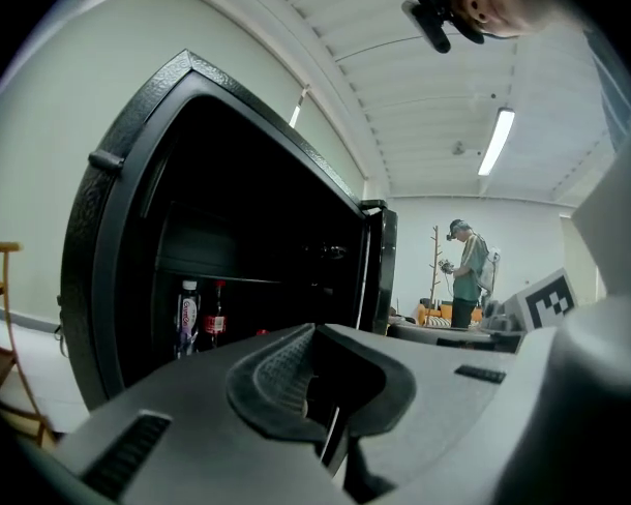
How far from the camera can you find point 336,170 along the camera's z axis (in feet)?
5.455

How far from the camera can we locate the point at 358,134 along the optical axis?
1652mm

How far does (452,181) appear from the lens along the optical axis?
2.287 meters

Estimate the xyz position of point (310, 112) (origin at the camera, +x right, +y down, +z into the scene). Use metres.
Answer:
(-0.043, -1.338, 1.180)

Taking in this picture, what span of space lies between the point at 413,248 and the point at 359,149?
6.987 ft

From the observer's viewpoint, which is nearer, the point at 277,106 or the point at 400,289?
the point at 277,106

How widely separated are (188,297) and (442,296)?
3430 mm

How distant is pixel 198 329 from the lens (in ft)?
0.943

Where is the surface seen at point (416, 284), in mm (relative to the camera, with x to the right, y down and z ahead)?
(1944, 616, 2679)

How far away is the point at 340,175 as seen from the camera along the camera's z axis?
1750mm

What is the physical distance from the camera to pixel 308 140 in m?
1.206

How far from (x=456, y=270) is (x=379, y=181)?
77.67 inches

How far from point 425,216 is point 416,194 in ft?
1.709

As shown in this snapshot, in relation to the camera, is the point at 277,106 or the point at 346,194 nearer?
the point at 346,194

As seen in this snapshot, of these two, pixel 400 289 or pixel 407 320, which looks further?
pixel 400 289

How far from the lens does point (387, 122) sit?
1589 millimetres

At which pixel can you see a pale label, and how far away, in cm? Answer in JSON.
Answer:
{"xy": [187, 317], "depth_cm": 26.0}

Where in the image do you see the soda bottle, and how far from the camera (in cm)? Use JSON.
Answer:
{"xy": [215, 317], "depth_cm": 30.5}

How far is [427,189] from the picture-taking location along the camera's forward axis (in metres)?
2.695
